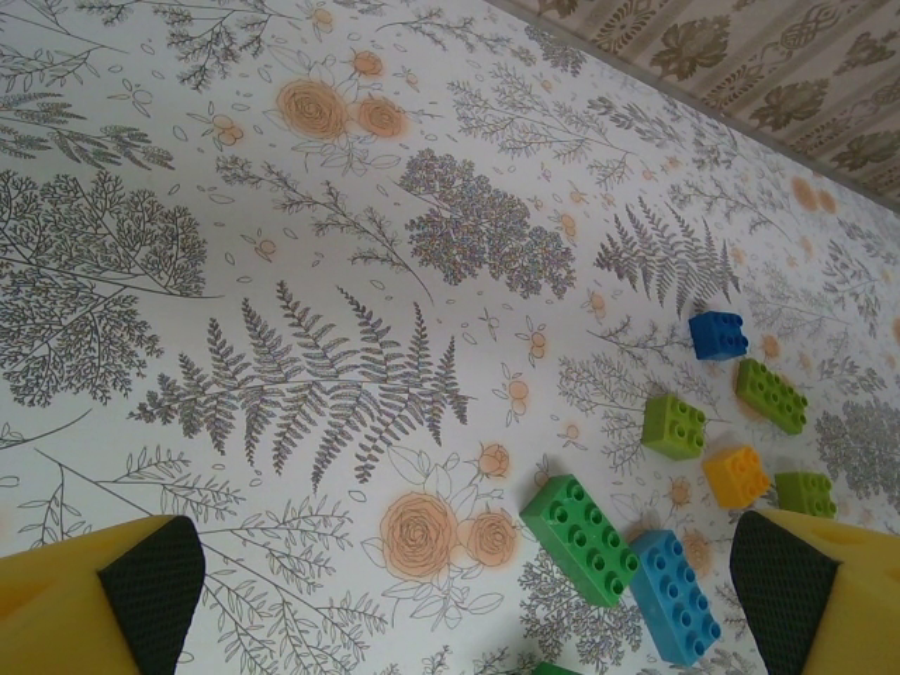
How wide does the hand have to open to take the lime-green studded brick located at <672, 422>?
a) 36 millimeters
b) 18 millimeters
a
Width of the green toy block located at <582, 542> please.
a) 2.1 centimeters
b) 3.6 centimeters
b
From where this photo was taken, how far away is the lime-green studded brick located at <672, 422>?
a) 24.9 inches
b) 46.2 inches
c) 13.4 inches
c
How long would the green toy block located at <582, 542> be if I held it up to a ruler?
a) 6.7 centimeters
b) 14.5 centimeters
a
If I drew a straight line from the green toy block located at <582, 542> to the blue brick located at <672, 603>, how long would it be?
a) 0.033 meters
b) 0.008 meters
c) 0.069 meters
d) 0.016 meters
c
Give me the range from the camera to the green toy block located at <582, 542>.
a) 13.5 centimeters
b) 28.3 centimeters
b
